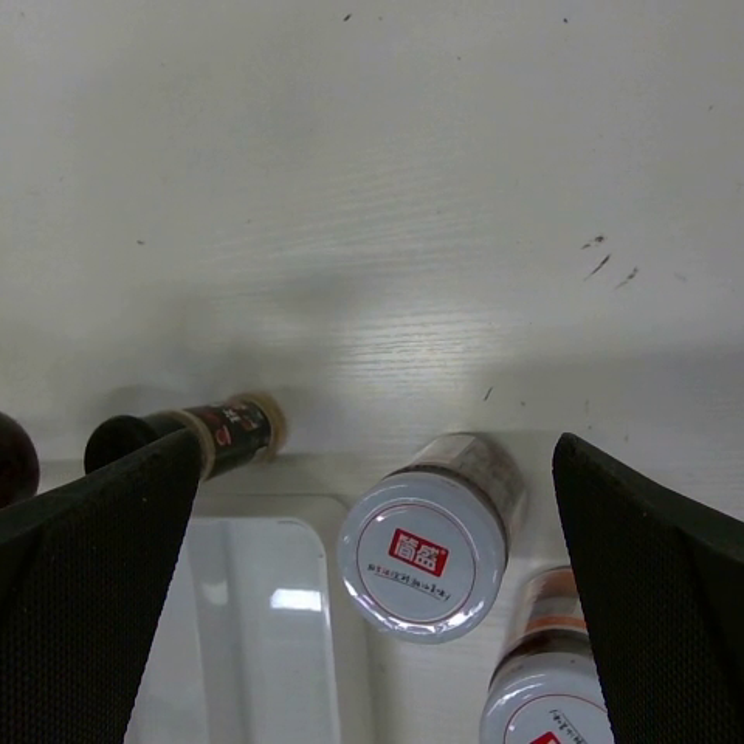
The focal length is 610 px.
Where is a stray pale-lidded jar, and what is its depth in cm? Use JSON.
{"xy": [427, 535], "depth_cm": 21.5}
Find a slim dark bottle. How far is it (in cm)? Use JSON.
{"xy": [237, 430], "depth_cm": 29.5}
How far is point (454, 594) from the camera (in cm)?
21.3
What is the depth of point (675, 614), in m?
0.082
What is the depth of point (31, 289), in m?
0.383
